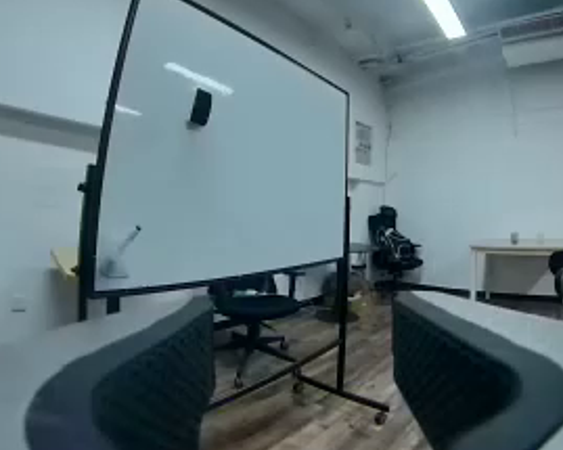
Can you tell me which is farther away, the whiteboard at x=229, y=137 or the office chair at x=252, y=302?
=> The office chair
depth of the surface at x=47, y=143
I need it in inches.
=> 67.0 inches
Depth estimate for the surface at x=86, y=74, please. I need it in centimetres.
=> 172.9 centimetres
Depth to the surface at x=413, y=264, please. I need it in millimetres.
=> 3919 millimetres
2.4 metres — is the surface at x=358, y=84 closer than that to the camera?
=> No
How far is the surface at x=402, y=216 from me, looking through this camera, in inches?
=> 169.5 inches
